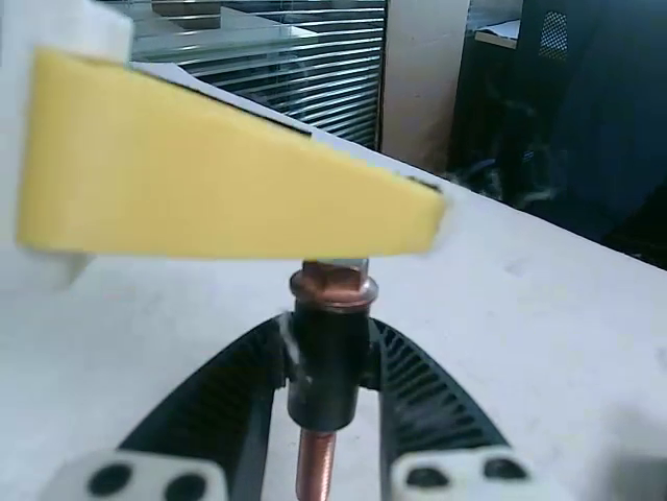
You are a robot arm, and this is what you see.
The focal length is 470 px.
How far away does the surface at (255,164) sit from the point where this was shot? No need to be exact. Approx. 8 cm.
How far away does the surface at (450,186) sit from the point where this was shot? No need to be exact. Approx. 49 cm.
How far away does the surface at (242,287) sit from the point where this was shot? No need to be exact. Approx. 32 cm.
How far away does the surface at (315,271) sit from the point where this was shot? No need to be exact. Approx. 12 cm.
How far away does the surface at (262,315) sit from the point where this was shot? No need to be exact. Approx. 30 cm.
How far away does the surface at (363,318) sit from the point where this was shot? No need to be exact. Approx. 12 cm.
